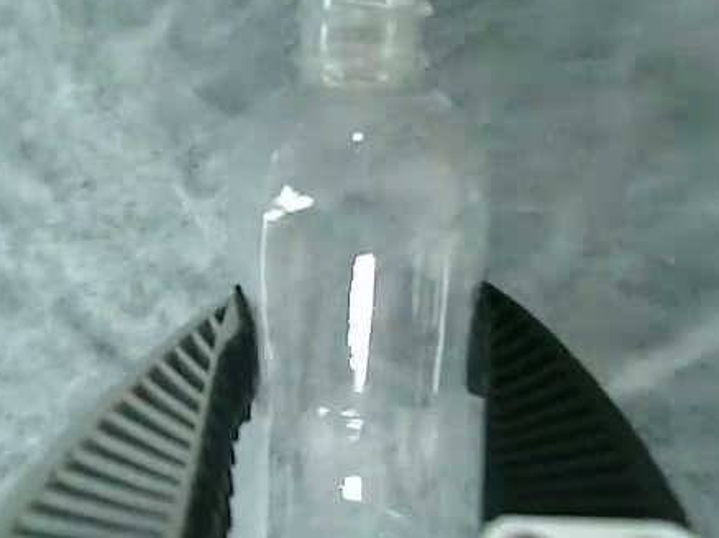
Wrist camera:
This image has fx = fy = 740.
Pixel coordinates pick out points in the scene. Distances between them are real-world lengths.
The Euclidean distance from pixel 585,274 to pixel 77,279 measures 10.2 centimetres.
In terms of distance to the camera, between pixel 522,310 and pixel 585,274 the larger belongs to pixel 585,274.
Along the camera's viewing axis, the uncapped bottle at 360,163 is 13.5 centimetres out.
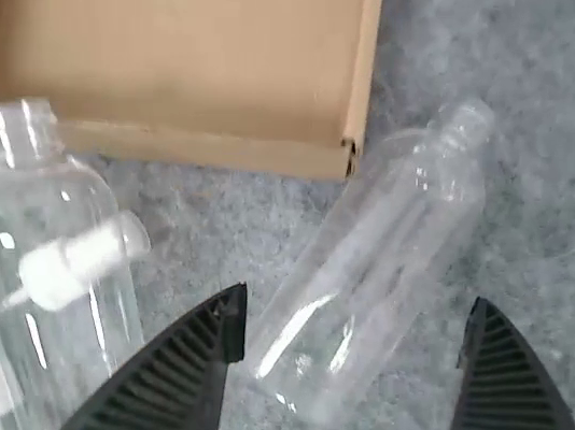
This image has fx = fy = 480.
The Euclidean distance from pixel 24,71 to pixel 535,186 measures 21.3 centimetres.
Along the camera's viewing axis, pixel 346,201 is 18.2 centimetres out.
